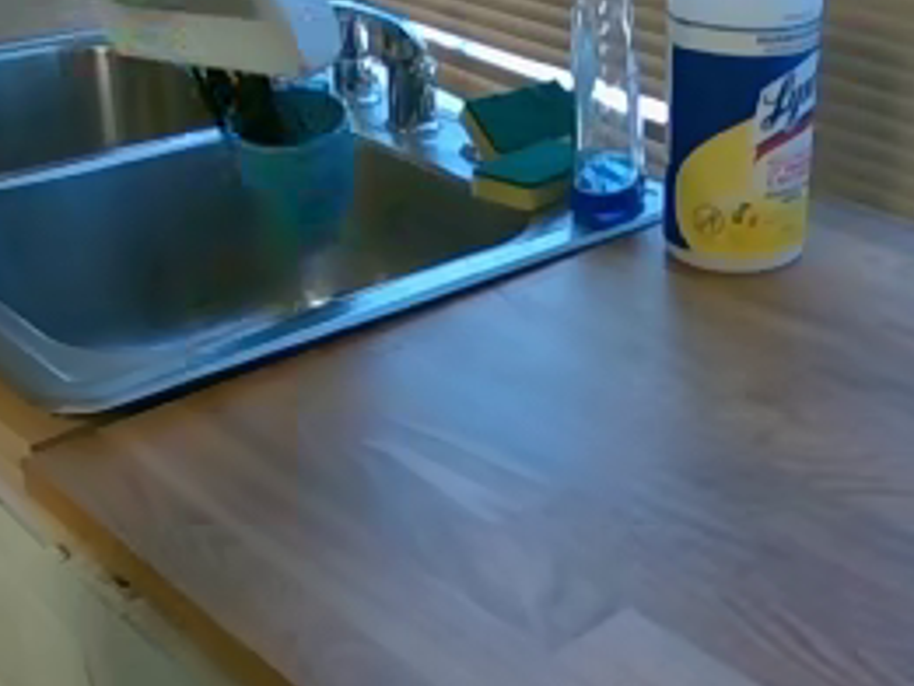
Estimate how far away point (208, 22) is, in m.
0.90
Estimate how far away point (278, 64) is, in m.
0.89
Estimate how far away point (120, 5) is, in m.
0.94
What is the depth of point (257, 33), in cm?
88.1
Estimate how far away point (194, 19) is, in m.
0.91
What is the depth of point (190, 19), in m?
0.91
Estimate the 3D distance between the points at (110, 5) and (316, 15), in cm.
18.5
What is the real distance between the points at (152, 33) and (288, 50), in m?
0.14
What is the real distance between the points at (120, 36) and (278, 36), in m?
0.17
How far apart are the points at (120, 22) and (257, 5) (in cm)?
14.7
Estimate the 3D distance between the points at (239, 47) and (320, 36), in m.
0.06
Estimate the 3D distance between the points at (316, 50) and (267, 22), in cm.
3.5
